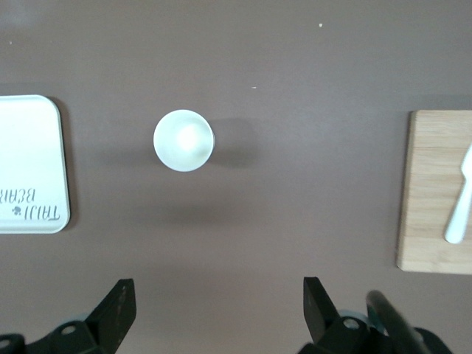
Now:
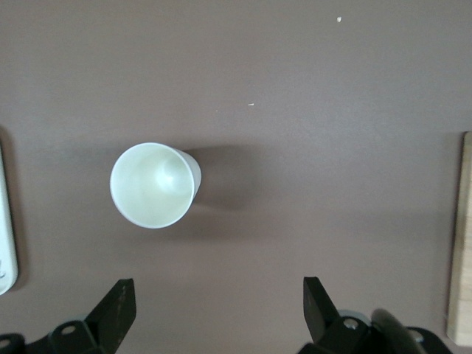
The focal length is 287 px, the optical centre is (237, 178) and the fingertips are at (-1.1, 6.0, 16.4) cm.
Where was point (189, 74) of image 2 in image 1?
[208, 61]
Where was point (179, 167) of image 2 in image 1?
[201, 130]
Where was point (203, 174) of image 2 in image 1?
[217, 139]
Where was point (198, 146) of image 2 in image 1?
[213, 118]
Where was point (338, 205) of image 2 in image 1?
[317, 165]
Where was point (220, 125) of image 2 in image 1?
[230, 102]
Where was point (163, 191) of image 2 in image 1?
[187, 150]
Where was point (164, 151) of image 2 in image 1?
[191, 118]
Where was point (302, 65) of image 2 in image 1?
[293, 58]
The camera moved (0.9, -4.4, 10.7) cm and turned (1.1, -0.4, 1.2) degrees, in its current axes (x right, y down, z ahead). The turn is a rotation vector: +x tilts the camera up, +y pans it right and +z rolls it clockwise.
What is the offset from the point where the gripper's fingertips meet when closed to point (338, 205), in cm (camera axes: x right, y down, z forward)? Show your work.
In image 1: (317, 165)
Lens distortion: small
Corrected for the turn = (317, 165) rotated by (-1.1, 0.4, -1.2) degrees = (319, 169)
Disparity in y = 169 - 205 = -36 px
Pixels from centre = 169 - 178 = -9 px
Depth = (focal length × move down - pixels from centre × move ahead) / disparity = (287 × (-4.4) - (-9) × 10.7) / (-36) = (-1262.8 - (-96.3)) / (-36) = -1166.5 / (-36) = 32.4 cm
Right of the camera = (x - centre x) × depth / focal length = (338 - 237) × 32.4 / 287 = 11.4 cm
Down from the camera = (y - centre y) × depth / focal length = (205 - 178) × 32.4 / 287 = 3.0 cm
Offset = (right, down, depth) - fingertips = (11.4, 3.0, 32.4) - (-1.1, 6.0, 16.4) = (12.5, -3.0, 16.0) cm
Would closing now pinch that exact spot? no
